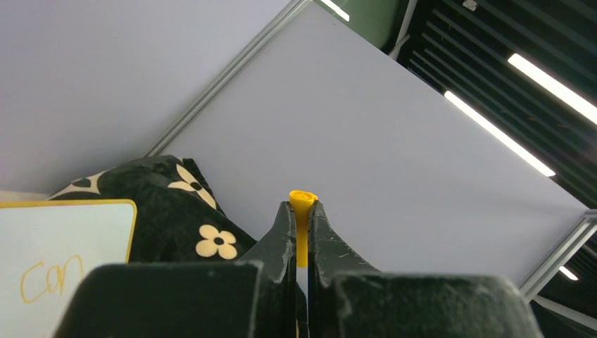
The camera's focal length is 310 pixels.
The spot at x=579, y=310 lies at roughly three hundred eighteen centimetres from the camera.
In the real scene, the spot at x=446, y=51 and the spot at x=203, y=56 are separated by two hundred seventeen centimetres, point to point.
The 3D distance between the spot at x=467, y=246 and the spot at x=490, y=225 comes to eight centimetres.
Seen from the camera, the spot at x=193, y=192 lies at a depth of eighty centimetres.
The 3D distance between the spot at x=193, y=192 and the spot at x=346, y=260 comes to seventy-nine centimetres.
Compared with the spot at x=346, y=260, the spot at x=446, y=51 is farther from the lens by two hundred thirty-one centimetres.
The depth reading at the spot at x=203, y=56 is eighty-six centimetres.
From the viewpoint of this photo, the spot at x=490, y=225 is eighty centimetres away.
